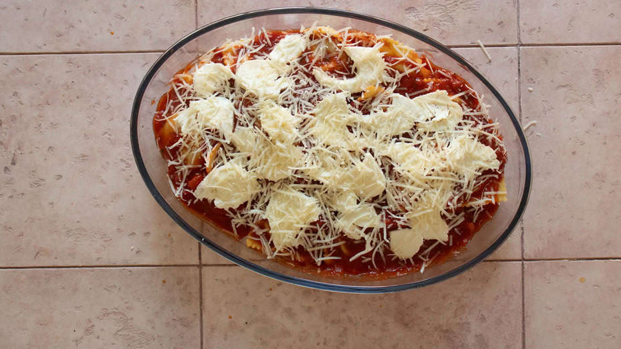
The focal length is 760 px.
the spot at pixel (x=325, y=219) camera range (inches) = 26
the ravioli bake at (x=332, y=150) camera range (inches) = 25
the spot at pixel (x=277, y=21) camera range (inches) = 27
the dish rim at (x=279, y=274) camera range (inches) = 27
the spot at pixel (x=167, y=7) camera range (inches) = 30
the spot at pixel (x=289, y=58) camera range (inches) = 26
